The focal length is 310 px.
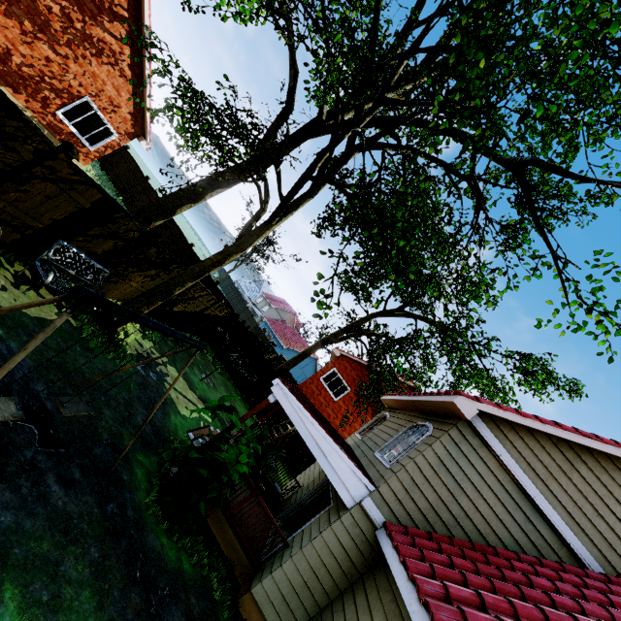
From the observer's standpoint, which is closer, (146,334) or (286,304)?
(146,334)

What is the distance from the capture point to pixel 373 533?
6504mm

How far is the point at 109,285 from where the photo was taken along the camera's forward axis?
369 inches

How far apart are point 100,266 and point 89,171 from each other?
1474cm

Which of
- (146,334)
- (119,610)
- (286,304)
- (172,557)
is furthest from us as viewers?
(286,304)

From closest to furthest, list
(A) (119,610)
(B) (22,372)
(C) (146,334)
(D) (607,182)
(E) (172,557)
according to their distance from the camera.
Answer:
1. (A) (119,610)
2. (B) (22,372)
3. (E) (172,557)
4. (D) (607,182)
5. (C) (146,334)

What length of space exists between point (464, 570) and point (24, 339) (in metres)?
8.50

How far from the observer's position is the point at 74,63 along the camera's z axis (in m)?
11.4

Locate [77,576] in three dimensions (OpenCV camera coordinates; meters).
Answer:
(-2.89, 3.30, 3.85)

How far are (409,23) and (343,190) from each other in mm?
10263

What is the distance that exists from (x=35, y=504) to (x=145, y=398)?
4169 mm

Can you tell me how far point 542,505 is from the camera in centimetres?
650

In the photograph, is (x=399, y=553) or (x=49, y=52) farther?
(x=49, y=52)

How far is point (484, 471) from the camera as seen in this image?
6.75 m

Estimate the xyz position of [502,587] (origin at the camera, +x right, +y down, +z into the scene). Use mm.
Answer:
(2886, 4172, 4676)

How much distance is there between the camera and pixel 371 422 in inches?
553

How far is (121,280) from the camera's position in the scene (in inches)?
375

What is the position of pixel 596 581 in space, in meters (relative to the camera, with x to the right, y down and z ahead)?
(5.13, 4.87, 5.57)

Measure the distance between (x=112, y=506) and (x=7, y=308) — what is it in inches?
154

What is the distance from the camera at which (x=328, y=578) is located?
6312mm

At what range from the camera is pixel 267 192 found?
10.4 metres

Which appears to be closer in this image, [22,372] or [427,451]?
[22,372]

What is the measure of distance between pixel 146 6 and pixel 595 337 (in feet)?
60.1
